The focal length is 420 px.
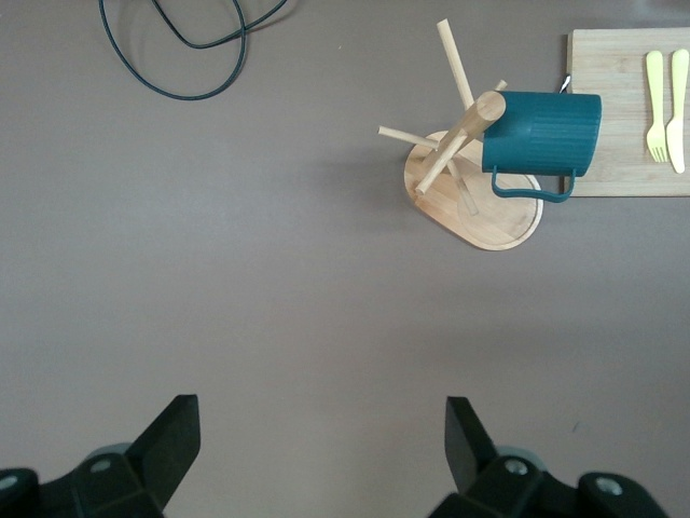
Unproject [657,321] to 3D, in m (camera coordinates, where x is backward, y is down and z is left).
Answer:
(-0.637, 0.088, -0.475)

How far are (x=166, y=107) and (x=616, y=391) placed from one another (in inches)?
32.21

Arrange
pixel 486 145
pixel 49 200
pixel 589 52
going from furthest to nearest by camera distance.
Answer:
pixel 49 200
pixel 589 52
pixel 486 145

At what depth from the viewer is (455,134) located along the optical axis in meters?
0.415

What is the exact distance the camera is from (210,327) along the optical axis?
0.649m

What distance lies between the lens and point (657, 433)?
64.8 cm

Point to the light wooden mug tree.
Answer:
(467, 151)

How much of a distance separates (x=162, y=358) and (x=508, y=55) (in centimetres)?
70.2

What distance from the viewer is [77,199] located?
2.101 ft

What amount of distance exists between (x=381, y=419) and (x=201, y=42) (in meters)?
0.637

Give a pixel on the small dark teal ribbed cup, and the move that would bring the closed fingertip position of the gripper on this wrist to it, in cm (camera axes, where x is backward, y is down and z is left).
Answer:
[540,135], offset (-21.5, -17.9, -18.6)

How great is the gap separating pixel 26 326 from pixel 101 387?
0.153m

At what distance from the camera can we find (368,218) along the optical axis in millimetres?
635

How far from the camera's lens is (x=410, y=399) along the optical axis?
651 mm

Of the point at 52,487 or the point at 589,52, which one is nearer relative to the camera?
the point at 52,487

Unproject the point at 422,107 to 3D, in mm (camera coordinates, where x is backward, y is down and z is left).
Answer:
(-623, -233, -110)

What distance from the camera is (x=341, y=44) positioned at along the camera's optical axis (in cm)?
62.0

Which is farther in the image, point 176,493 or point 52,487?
point 176,493

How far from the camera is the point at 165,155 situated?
634 mm
